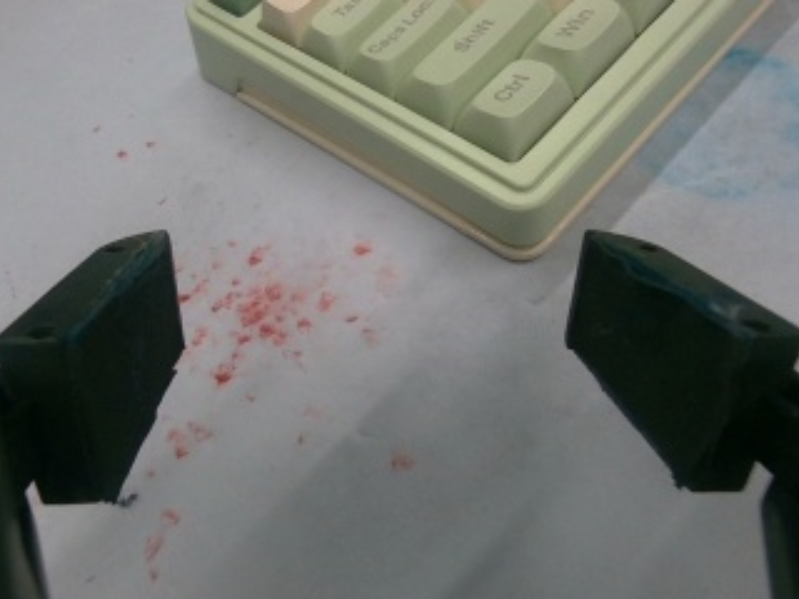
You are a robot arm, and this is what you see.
**Question:** How wide do my fingers need to spread to hold the Ctrl key near 520,103? Roughly is fine.
**Answer:** Approximately 2 cm.

**Question:** At what distance from the camera does the keyboard appear? Roughly is fine.
**Answer:** Approximately 12 cm.

